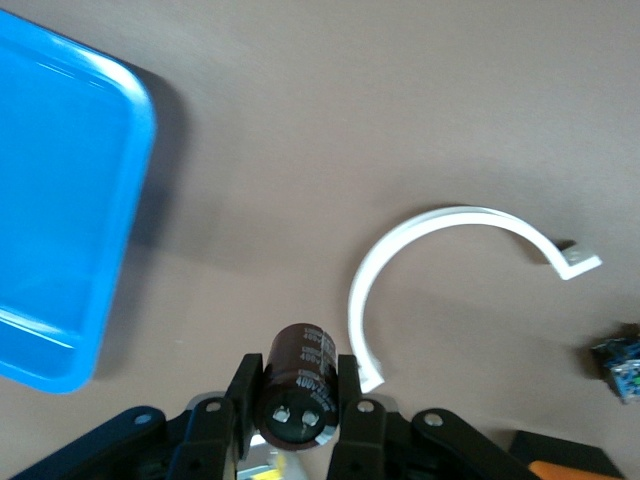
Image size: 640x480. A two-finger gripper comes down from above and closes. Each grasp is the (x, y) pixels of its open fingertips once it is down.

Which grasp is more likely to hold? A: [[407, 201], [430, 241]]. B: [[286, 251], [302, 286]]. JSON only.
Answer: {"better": "A", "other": "misses"}

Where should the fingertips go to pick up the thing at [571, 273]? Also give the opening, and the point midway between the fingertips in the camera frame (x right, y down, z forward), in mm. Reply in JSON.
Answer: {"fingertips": [[398, 207], [422, 243]], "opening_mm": 32, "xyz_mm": [63, -13, 277]}

